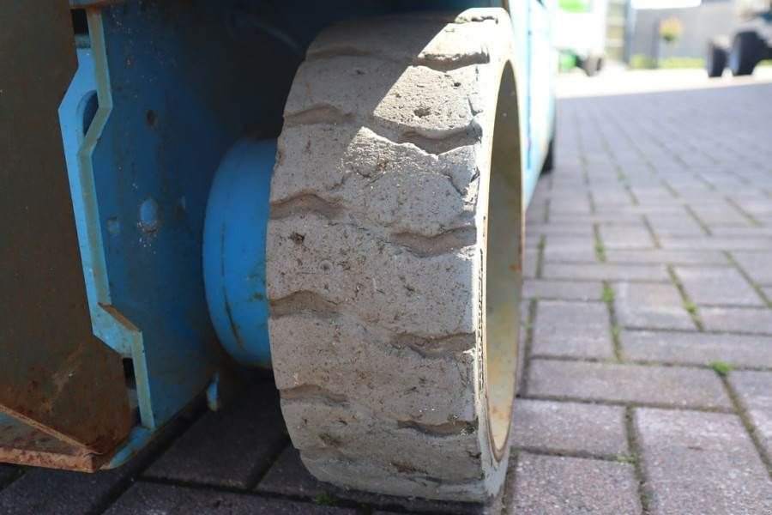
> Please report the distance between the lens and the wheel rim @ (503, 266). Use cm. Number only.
102.2
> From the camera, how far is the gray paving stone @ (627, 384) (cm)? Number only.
105.8
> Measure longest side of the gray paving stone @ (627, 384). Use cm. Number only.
18.1
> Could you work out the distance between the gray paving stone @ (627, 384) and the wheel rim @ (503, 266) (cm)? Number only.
16.4
